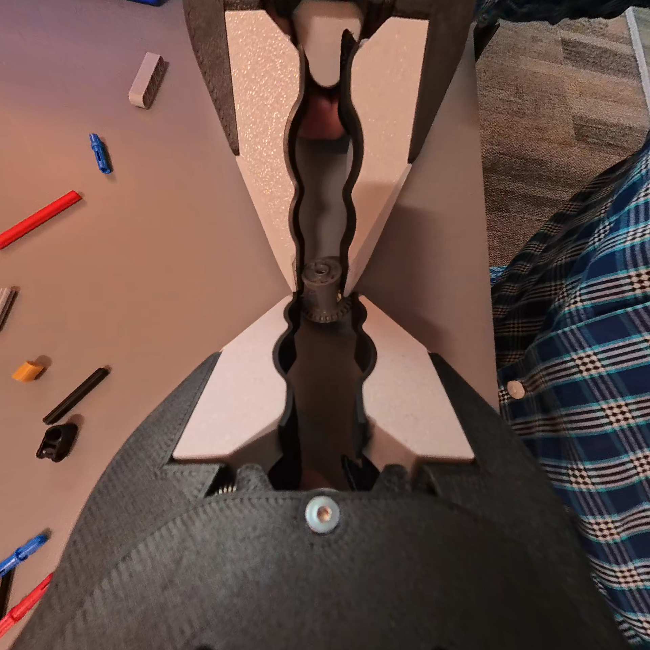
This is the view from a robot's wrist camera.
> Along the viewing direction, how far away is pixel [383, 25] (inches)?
About 3.5 in.
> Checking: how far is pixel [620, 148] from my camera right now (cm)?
Maybe 129.0 cm.
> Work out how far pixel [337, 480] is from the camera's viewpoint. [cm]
13.6 cm from the camera.
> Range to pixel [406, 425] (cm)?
It's roughly 6.9 cm from the lens.
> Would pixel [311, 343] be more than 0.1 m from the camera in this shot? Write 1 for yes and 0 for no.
1
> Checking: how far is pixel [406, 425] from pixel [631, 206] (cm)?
Around 13.4 cm, point to point.
